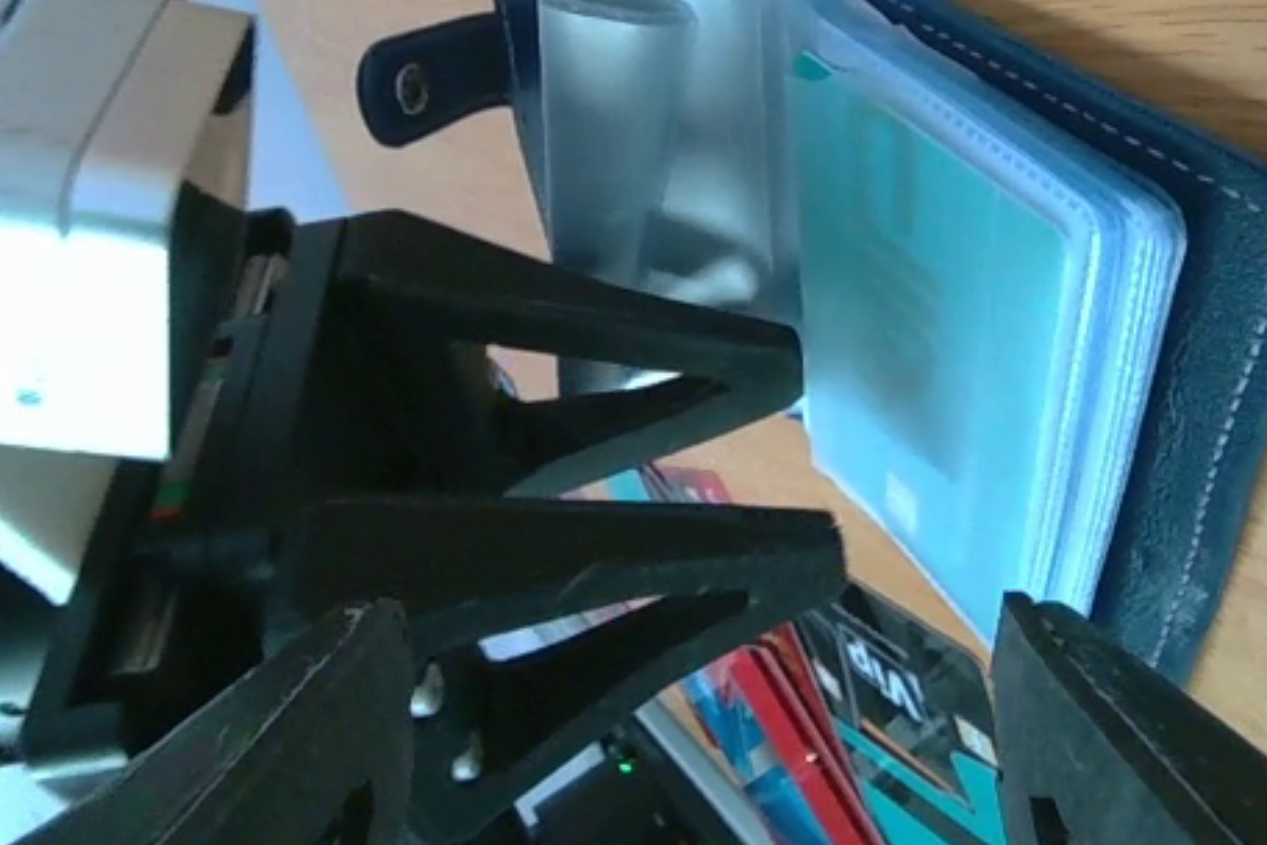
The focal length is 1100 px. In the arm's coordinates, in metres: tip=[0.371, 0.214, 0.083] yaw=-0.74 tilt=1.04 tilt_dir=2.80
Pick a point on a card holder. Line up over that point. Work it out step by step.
Card holder: at (1262, 234)
Going straight down, the gripper lands at: (1205, 349)
Offset right in the image ≈ -0.001 m
Offset up in the image ≈ 0.017 m
Image right, in the arm's axes = (cos(yaw), sin(yaw)) = (cos(-0.74), sin(-0.74)) = (0.738, -0.674)
Image up, in the arm's axes = (-sin(yaw), cos(yaw)) = (0.674, 0.738)
Move = offset right * image right + offset up * image up = -0.001 * (0.738, -0.674) + 0.017 * (0.674, 0.738) = (0.011, 0.013) m
New position = tip + move = (0.371, 0.214) + (0.011, 0.013) = (0.382, 0.227) m
Length of the move = sqrt(0.011^2 + 0.013^2) = 0.017 m
Lined up before the move (within 0.02 m)? 0.017 < 0.02, so yes
